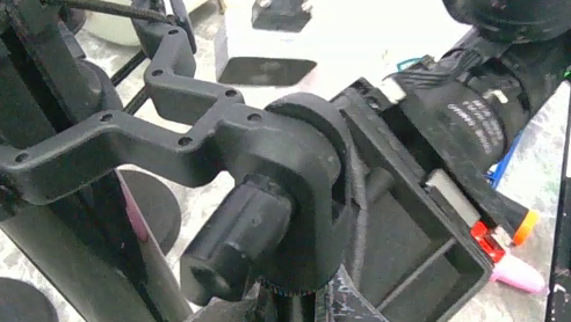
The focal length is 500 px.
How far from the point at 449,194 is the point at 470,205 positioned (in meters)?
0.012

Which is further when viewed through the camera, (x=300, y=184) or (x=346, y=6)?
(x=346, y=6)

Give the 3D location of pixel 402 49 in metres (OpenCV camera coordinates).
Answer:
(0.134, -0.127, 0.574)

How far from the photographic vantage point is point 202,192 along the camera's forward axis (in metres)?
0.470

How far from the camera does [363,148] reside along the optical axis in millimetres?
204

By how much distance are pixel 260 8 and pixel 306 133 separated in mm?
133

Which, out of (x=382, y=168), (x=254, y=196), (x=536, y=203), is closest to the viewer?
(x=254, y=196)

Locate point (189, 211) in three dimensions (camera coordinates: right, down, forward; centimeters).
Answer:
(-8.5, 4.6, 45.5)

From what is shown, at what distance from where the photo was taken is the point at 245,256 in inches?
3.38

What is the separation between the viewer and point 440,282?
0.210 meters

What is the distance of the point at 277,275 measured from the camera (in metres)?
0.108

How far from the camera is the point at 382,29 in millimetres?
649

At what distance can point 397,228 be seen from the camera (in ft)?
0.684

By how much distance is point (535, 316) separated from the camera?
1.265 feet

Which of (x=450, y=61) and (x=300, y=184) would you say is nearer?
(x=300, y=184)

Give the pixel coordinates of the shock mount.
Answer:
[64, 140]

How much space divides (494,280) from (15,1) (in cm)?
39.0

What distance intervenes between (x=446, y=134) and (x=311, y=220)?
5.06 inches
